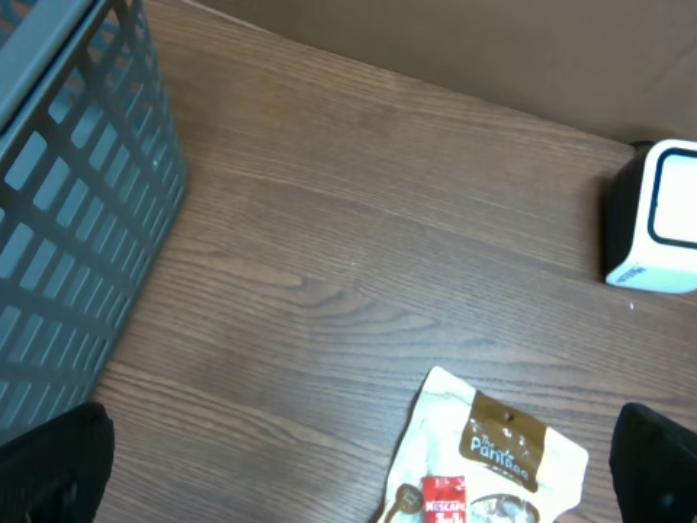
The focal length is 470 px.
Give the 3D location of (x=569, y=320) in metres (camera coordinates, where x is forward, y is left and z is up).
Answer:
(0.441, -0.210, -0.056)

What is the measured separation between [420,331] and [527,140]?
0.24 m

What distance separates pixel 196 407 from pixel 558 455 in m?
0.31

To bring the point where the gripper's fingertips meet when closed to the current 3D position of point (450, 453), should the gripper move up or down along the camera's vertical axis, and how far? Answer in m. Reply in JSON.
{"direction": "down", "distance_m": 0.121}

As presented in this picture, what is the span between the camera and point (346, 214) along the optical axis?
460 millimetres

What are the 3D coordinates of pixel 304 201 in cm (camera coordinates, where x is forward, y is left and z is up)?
(46.2, 4.3, 5.9)

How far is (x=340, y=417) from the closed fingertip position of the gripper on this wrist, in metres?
0.32

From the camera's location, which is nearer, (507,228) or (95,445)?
(95,445)

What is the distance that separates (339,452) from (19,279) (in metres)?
0.27

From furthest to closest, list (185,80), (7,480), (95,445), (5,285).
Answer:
1. (185,80)
2. (5,285)
3. (95,445)
4. (7,480)

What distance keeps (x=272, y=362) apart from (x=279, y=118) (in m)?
0.25

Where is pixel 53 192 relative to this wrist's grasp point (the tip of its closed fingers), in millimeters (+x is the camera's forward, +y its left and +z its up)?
(139, 146, 68)

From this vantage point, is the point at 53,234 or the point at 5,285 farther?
the point at 53,234

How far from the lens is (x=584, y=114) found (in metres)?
0.49

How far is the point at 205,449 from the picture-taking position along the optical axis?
389 mm

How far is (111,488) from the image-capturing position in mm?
376

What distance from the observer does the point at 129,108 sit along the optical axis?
28.1cm

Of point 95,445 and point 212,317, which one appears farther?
point 212,317

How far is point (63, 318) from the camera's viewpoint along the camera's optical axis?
0.923 ft

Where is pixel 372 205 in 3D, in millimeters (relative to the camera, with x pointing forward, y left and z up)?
(465, -24, 55)

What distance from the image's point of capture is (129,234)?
33.2 centimetres

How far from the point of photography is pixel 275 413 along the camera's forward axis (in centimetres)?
40.1

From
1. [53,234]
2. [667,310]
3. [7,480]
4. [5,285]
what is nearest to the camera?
[7,480]

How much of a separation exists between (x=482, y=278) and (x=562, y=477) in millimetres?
182

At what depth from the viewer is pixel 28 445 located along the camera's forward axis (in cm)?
7.3

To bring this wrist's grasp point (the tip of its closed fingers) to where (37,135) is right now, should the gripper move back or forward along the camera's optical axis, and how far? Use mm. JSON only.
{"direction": "forward", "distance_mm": 118}

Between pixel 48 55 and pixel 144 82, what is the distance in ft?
0.38
